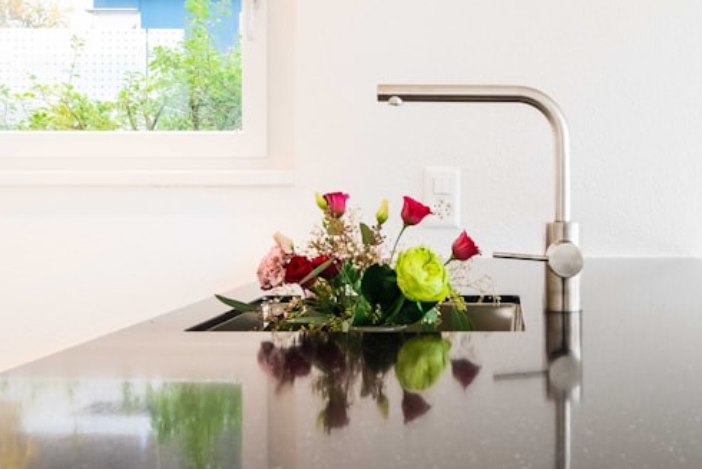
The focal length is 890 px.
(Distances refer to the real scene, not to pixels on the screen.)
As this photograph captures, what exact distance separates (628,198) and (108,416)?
4.92ft

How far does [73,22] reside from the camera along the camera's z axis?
7.26 ft

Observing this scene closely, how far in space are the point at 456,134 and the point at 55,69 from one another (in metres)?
0.98

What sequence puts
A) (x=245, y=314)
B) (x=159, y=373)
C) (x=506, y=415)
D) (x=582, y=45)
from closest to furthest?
(x=506, y=415) < (x=159, y=373) < (x=245, y=314) < (x=582, y=45)

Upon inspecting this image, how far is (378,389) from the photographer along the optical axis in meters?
0.72

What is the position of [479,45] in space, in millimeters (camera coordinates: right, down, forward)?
(284, -417, 1929)

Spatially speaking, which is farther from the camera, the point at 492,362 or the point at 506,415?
the point at 492,362

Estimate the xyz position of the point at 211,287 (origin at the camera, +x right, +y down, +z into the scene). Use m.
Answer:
(-0.30, 0.11, 2.03)

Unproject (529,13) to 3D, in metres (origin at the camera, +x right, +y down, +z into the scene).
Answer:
(0.39, -0.49, 1.91)

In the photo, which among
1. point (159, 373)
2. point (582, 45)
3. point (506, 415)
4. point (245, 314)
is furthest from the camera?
point (582, 45)

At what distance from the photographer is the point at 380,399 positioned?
678 millimetres

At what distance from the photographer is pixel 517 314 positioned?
122cm

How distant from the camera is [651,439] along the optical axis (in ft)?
1.73

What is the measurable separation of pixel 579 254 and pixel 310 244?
35cm

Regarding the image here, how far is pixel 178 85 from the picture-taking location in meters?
2.16

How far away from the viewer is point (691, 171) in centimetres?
189

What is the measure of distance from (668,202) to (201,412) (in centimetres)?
150

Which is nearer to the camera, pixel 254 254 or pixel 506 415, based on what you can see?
pixel 506 415

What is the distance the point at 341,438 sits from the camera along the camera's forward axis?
562 millimetres

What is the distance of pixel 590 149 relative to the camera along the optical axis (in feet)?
6.26

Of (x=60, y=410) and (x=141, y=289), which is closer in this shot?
(x=60, y=410)

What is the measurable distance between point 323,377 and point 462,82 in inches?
50.1

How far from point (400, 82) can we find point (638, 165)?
559 mm
